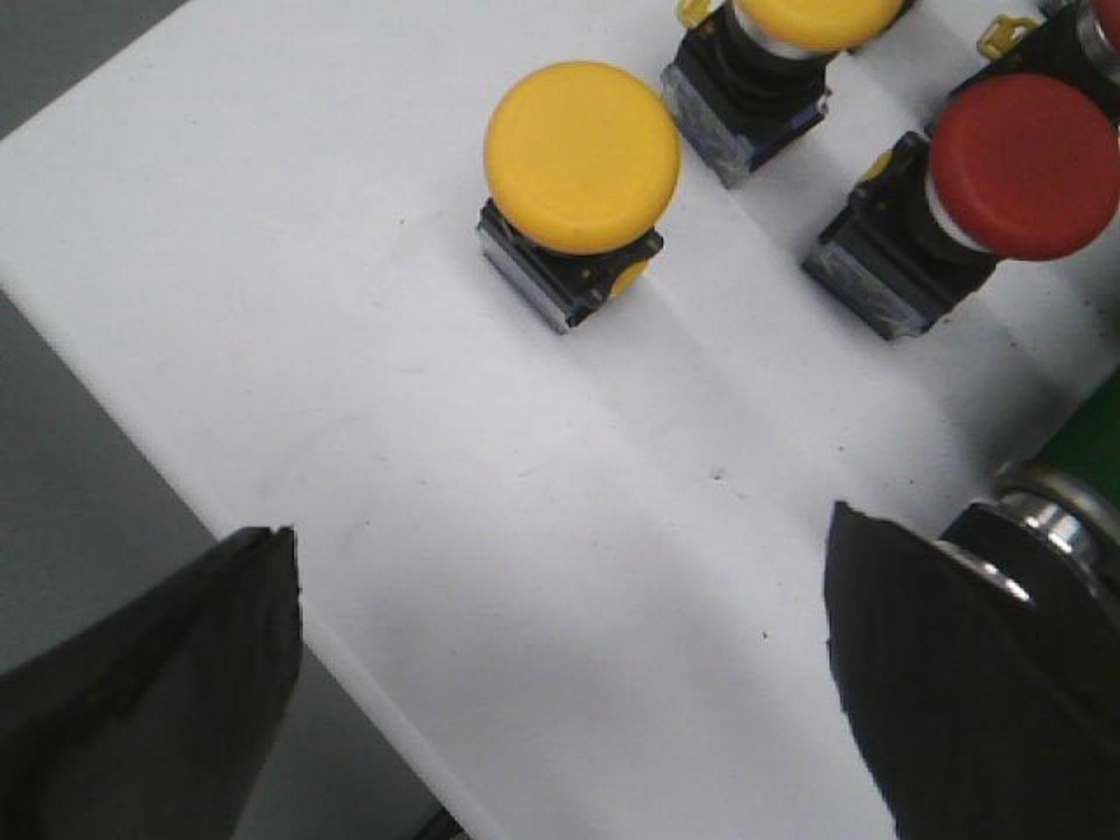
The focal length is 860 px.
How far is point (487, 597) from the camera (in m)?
0.221
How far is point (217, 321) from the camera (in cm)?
22.9
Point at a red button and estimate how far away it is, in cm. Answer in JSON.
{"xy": [1024, 156], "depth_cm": 16.9}
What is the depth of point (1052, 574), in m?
0.160
